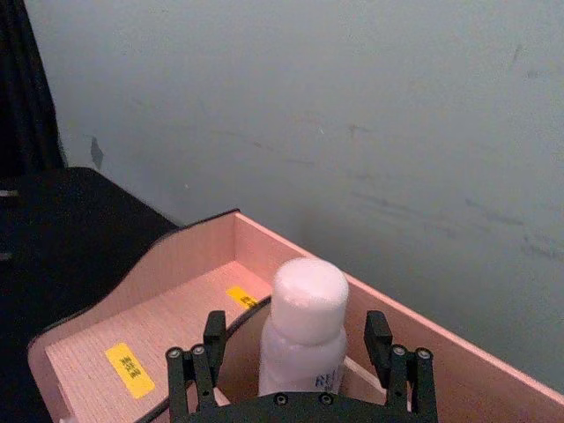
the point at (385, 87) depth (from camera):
10.8in.
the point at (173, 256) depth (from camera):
11.8in.
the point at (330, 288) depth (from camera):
6.0in.
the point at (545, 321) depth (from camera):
9.9in.
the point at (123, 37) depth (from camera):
20.4in.
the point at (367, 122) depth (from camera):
11.6in.
